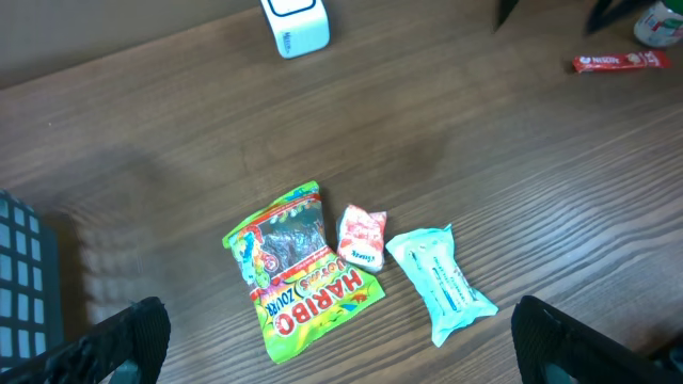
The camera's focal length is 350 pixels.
Under 90 centimetres from the camera, point x=415, y=54?
[1] No
[2] Yes
[2]
Camera-to-point x=331, y=32 range?
[1] 59.9 centimetres
[2] 34.5 centimetres
[1]
How distant is point x=614, y=312 from point x=635, y=341?
[1] 3.4 centimetres
[2] 1.6 centimetres
[1]
distance camera point x=365, y=361
[1] 7.3 centimetres
[2] 12.6 centimetres
[3] 38.0 centimetres
[4] 21.9 centimetres
[3]
I'm trying to tell which is farther from the camera, point x=580, y=29 or point x=360, y=335.
[1] point x=580, y=29
[2] point x=360, y=335
[1]
Between point x=365, y=361 and point x=360, y=335, how far is it?
[1] 0.4 centimetres
[2] 2.7 centimetres
[3] 0.7 centimetres
[4] 1.4 centimetres
[2]
How far does point x=635, y=341 lie from the point of view of this shot?
[1] 88.0 centimetres
[2] 57.8 centimetres
[3] 38.0 centimetres
[3]
Depth estimate for point x=614, y=312, please.
[1] 39.4 centimetres
[2] 80.3 centimetres
[1]
